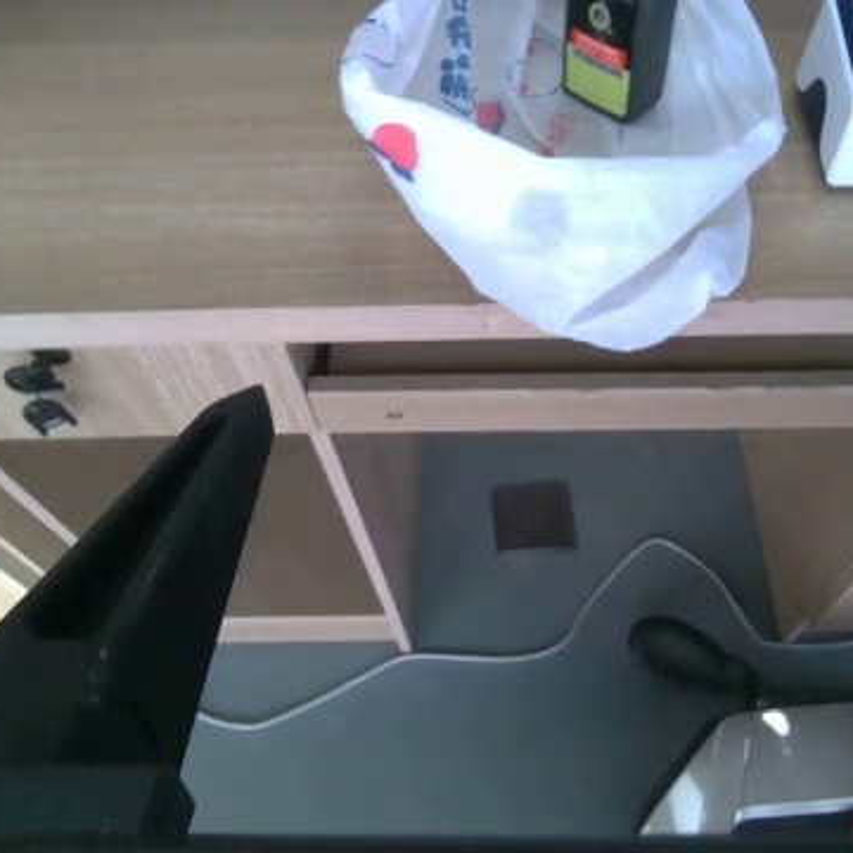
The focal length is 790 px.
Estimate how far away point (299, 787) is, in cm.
94.7
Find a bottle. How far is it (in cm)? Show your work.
Position in the image: (621, 79)
Endpoints: (565, 57), (666, 62)
Apparent size = sqrt((666 - 565)^2 + (62 - 57)^2) = 101 px
True size ≈ 6.4 cm
Depth = focal length * true size / apparent size = 790 * 6.4 / 101 = 50.1 cm
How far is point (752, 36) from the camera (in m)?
0.50
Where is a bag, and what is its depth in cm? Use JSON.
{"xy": [584, 209], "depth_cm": 36.8}
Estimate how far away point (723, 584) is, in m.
1.08
